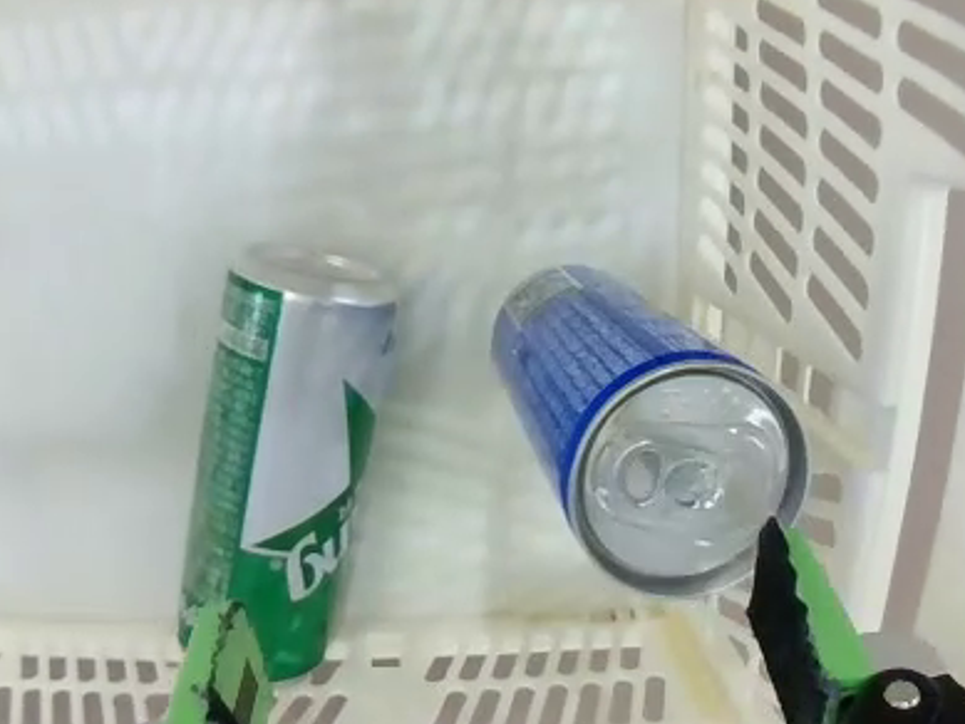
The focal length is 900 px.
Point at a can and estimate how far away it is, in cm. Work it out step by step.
Pixel: (301, 375)
Opposite edges: (198, 448), (360, 475)
Size in the image = √((360 - 198)² + (475 - 448)²) = 164 px
Actual size ≈ 4.9 cm
Distance from the camera = focal length · actual size / size in the image = 900 · 4.9 / 164 = 26.9 cm
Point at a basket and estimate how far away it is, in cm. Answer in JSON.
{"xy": [819, 45], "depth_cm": 19.1}
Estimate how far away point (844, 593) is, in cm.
18.9
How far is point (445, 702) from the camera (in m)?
0.28
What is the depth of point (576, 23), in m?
0.27
